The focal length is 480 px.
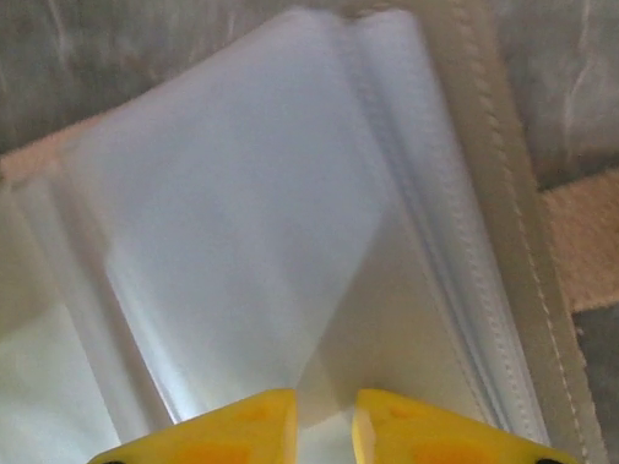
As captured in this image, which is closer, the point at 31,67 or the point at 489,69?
the point at 489,69

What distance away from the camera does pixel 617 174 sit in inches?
3.01

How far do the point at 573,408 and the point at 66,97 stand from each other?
117 millimetres

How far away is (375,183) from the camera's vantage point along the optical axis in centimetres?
8.4

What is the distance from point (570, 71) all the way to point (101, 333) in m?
0.106

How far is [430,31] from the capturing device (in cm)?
7.8

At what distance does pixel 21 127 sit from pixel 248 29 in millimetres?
56

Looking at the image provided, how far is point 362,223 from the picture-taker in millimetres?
86

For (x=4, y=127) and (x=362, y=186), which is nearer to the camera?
(x=362, y=186)

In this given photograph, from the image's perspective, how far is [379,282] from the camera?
0.287 feet

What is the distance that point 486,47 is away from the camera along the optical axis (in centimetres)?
7.7

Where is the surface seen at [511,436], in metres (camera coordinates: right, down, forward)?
(0.030, 0.030, 0.069)

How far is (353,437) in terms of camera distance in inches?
3.74

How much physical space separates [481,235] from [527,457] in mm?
35

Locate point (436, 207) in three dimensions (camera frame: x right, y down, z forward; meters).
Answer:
(0.022, -0.004, 0.082)

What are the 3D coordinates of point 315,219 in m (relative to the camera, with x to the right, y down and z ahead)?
(0.001, -0.002, 0.088)

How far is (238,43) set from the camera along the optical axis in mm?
88

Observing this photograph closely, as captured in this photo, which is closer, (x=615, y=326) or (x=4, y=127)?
(x=615, y=326)

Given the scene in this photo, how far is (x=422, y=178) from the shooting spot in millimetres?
82

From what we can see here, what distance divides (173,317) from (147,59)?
0.052 m

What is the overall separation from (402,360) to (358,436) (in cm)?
1.6
